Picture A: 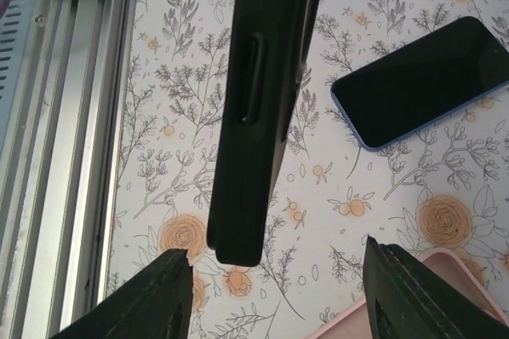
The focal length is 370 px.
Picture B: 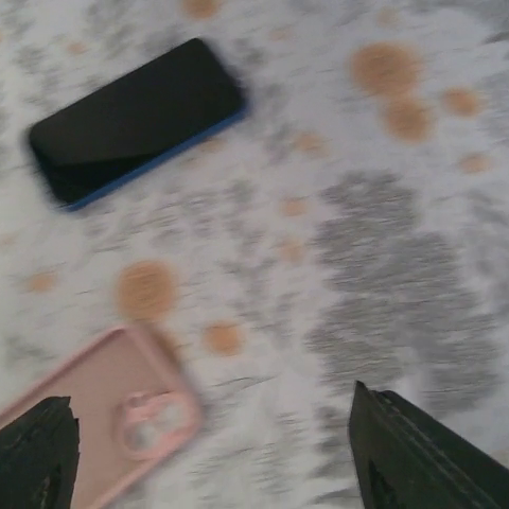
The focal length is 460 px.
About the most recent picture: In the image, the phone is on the left.
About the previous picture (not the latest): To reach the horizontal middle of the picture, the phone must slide left.
